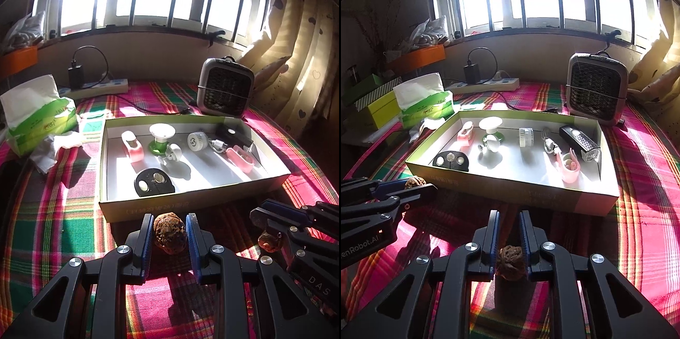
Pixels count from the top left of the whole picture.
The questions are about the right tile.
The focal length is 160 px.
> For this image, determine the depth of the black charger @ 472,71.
About 44.8cm
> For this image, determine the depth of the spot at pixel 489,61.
About 54.7cm
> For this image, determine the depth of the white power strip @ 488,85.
About 44.6cm
